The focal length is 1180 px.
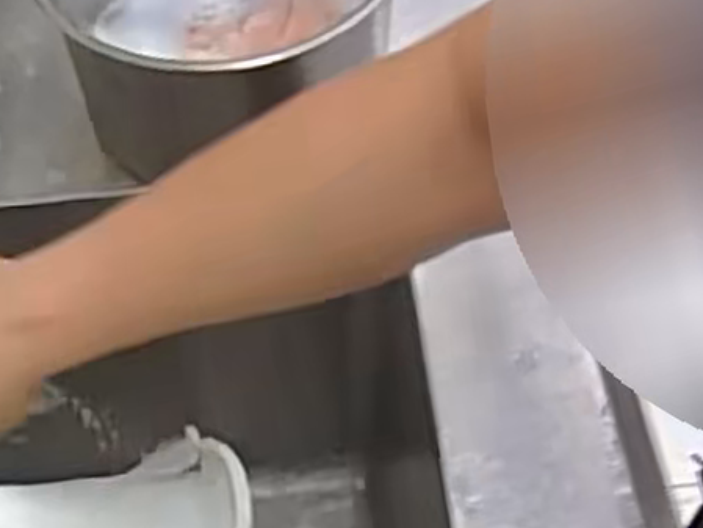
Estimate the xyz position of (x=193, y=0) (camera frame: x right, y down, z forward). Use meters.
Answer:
(-0.086, -0.143, 0.629)

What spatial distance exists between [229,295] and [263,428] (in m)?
0.47

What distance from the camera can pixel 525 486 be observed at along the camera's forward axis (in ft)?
1.65

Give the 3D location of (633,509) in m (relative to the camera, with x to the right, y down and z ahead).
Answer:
(0.113, 0.098, 0.494)

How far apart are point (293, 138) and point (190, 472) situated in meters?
0.18

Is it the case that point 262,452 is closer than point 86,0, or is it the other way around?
point 86,0

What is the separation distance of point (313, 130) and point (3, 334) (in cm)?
14.9

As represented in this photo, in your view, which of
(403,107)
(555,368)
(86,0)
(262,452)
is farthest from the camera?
(262,452)

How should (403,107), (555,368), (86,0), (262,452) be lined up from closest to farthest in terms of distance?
(403,107) < (555,368) < (86,0) < (262,452)

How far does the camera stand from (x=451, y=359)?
21.38 inches

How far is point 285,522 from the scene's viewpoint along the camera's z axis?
0.87 m

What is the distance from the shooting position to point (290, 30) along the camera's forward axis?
0.59 metres

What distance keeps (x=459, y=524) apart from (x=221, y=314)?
134 millimetres

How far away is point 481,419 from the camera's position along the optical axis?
52.2cm

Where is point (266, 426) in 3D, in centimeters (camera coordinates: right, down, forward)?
(-6.4, 12.1, 90.1)

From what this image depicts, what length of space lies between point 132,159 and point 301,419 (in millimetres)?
362

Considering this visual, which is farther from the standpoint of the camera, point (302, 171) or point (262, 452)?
point (262, 452)

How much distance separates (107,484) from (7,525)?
54mm

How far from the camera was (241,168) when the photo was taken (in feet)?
1.42

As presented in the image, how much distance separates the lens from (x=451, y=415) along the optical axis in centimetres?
52.5

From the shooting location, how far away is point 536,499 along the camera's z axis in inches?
19.70

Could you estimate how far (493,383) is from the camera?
53.4 centimetres

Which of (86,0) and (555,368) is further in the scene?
(86,0)
